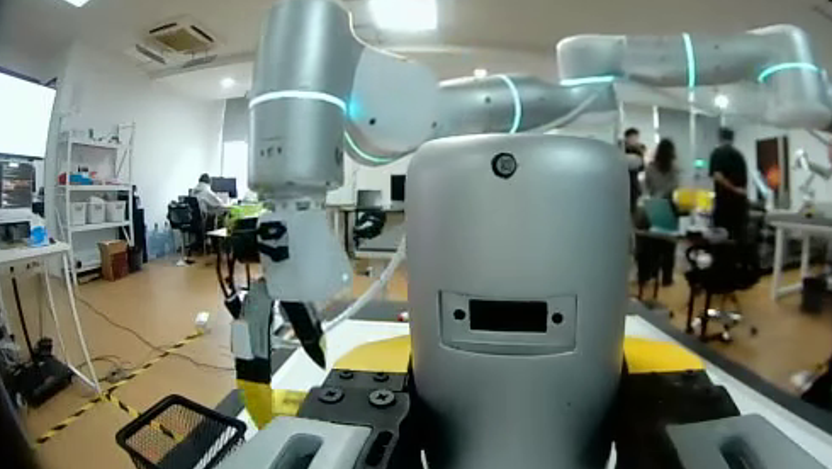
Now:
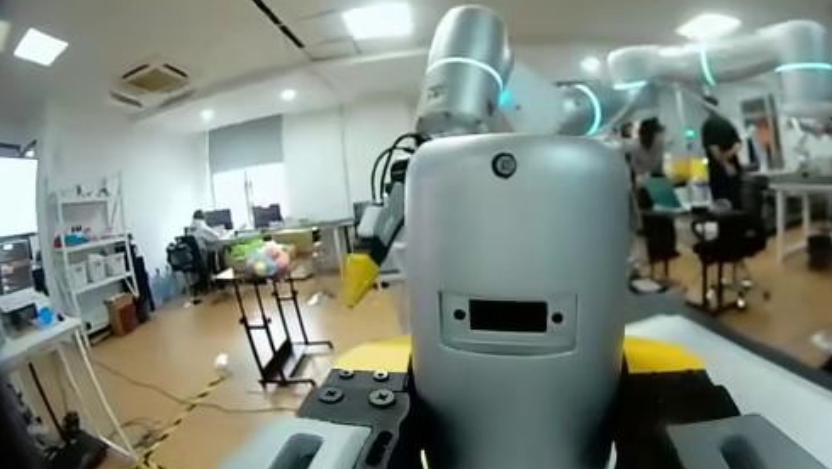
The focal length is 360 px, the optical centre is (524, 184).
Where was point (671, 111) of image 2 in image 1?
[684, 137]
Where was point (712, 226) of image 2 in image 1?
[706, 257]
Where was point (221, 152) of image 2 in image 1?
[236, 121]
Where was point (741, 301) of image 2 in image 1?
[726, 334]
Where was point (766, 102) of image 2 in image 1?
[780, 143]
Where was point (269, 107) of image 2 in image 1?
hidden
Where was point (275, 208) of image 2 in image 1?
hidden
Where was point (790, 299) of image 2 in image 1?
[777, 338]
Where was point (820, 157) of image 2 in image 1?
[828, 202]
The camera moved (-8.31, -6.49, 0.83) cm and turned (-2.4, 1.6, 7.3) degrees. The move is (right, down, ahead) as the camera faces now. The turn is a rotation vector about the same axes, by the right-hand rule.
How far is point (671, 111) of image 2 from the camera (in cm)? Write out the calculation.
Same point in image 1: (684, 137)
Lens distortion: too large to triangulate
Depth ≈ 444.2 cm
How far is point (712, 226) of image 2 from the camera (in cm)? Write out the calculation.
Same point in image 1: (706, 257)
Lens distortion: too large to triangulate
Depth ≈ 216.1 cm
